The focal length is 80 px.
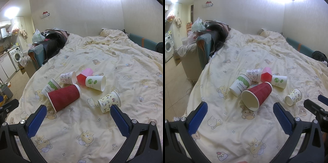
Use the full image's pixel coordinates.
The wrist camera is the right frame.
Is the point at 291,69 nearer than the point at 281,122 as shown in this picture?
No

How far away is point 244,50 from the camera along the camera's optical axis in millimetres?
686

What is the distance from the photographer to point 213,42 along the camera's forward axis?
1.847 feet

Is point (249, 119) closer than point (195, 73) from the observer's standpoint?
Yes

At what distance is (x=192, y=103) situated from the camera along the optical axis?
0.249 meters

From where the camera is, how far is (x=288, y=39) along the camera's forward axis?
1291 mm

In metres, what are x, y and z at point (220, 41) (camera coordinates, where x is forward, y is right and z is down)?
(0.901, -0.344, -0.538)

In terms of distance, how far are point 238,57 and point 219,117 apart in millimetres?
458

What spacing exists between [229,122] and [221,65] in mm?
312

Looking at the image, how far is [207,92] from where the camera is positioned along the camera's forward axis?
0.279 meters

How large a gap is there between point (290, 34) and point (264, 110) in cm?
173.7

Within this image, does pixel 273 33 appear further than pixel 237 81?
Yes

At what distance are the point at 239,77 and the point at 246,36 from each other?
117.8 centimetres

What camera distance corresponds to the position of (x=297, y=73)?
0.540 meters

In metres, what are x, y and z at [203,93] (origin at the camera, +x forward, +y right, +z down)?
(0.267, -0.167, 0.049)

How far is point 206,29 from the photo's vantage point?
83.3cm

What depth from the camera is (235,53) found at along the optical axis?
59.3 cm

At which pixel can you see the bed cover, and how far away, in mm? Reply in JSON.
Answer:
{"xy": [252, 125], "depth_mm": 236}
